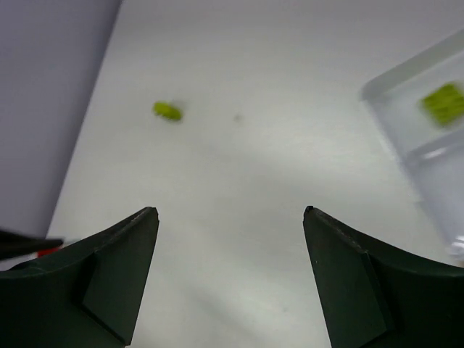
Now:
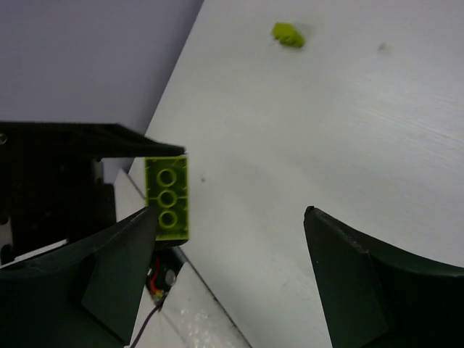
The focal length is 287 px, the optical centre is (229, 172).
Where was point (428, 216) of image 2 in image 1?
[291, 252]
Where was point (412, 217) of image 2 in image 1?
[281, 256]
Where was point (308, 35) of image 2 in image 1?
[184, 110]
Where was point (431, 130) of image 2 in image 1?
[280, 181]
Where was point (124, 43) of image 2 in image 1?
[18, 131]
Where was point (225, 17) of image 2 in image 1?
[116, 96]
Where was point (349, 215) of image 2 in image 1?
[238, 263]
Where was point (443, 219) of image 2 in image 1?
[300, 252]
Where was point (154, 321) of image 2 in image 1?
out of view
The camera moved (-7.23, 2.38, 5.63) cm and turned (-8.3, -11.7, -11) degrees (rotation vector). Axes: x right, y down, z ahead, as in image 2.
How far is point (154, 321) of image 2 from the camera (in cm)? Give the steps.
Match in image 1: out of view, so can't triangulate
Depth ~ 56.9 cm
